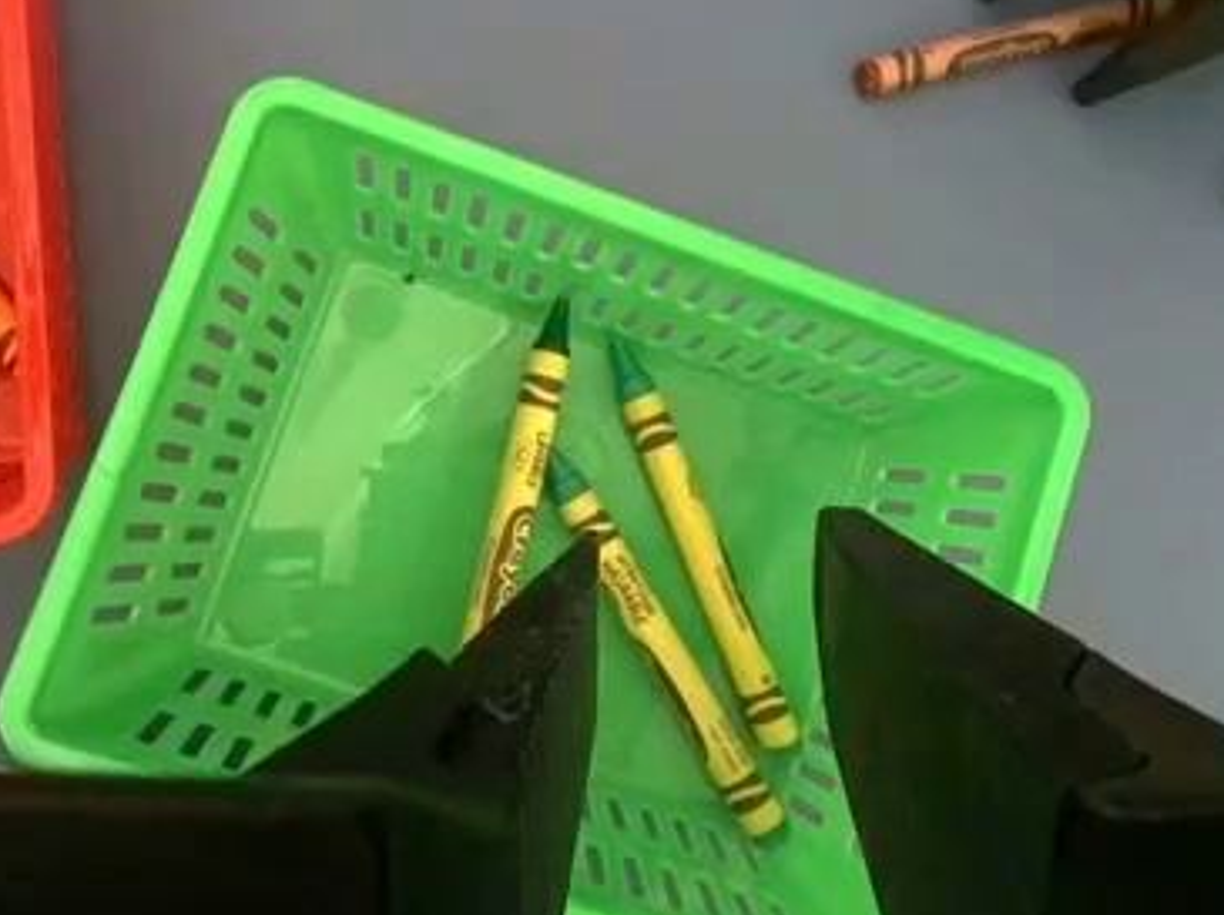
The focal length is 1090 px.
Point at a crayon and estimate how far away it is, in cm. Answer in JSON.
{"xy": [655, 440], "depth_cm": 22.3}
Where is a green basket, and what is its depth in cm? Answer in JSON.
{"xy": [259, 574], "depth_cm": 21.8}
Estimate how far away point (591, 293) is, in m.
0.211
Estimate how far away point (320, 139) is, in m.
0.182
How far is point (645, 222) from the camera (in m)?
0.179
